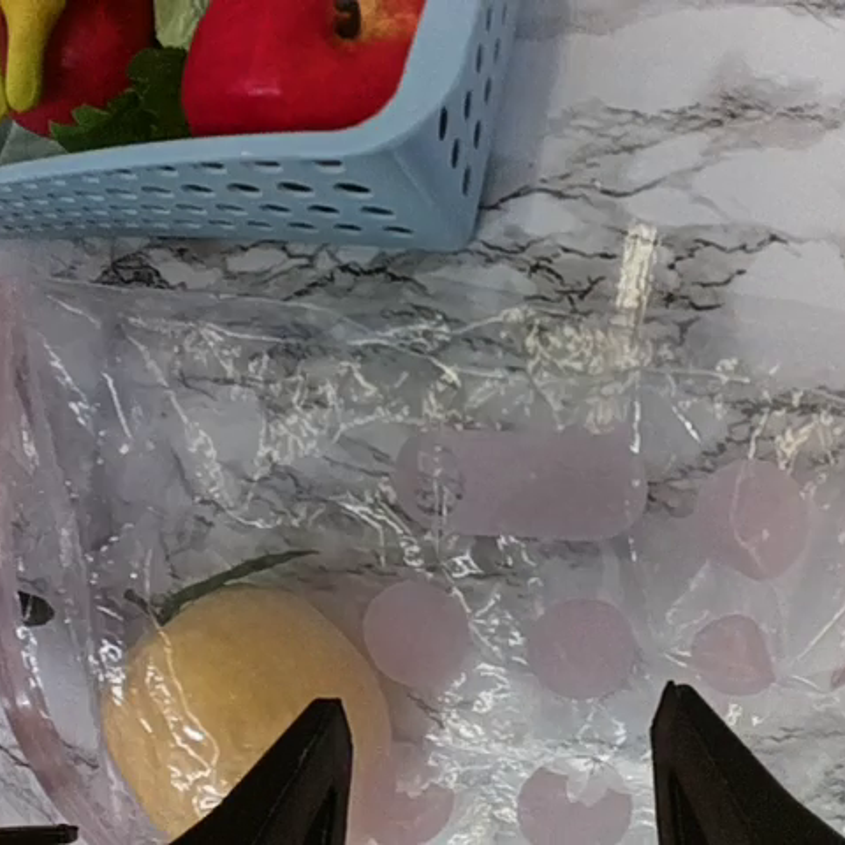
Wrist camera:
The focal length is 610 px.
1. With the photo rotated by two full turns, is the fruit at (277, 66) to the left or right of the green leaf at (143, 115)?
right
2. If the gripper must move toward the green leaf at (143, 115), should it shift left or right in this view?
left
